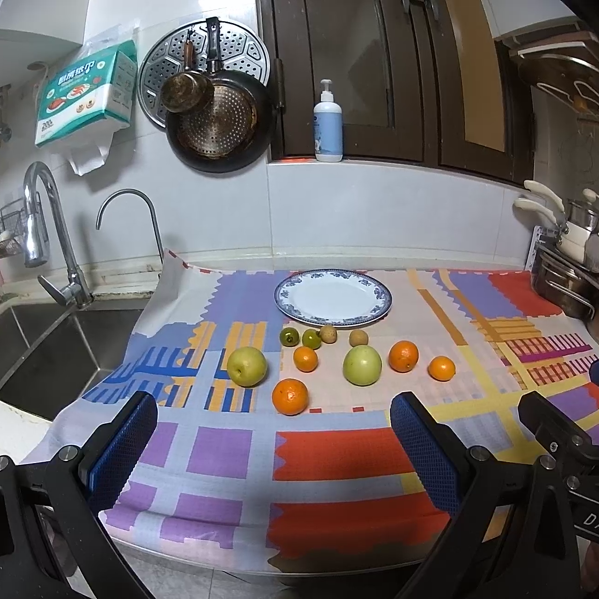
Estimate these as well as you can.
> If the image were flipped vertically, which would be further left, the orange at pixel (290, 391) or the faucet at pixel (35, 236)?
the faucet
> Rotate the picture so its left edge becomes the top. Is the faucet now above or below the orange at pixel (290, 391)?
above
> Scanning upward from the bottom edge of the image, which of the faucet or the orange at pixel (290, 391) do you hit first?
the orange
